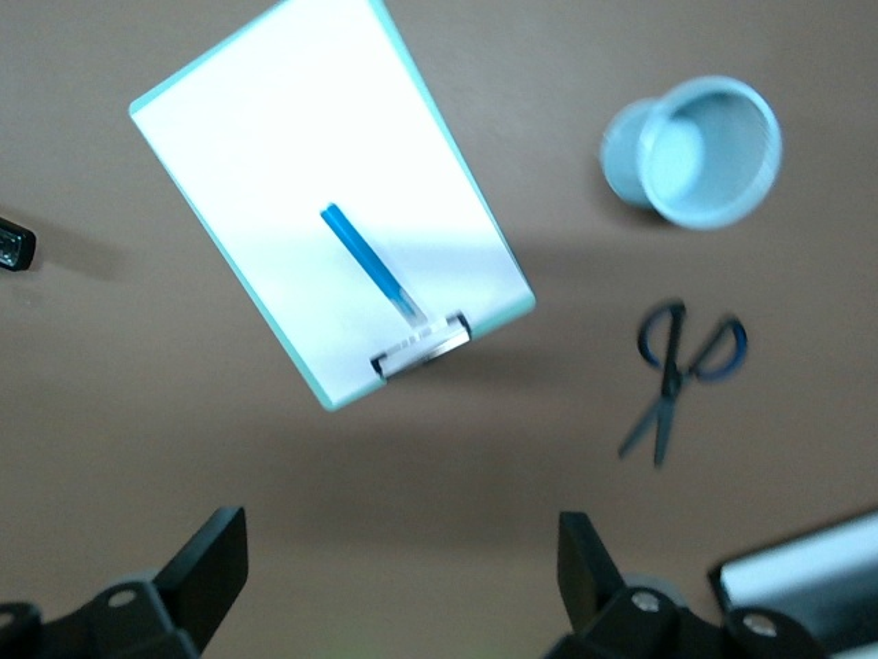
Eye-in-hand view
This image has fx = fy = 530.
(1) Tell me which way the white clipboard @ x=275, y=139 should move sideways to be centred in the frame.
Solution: Right.
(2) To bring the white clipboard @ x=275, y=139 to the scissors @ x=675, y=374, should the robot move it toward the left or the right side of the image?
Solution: Right.
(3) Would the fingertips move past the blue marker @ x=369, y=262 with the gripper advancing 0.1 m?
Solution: Nope.
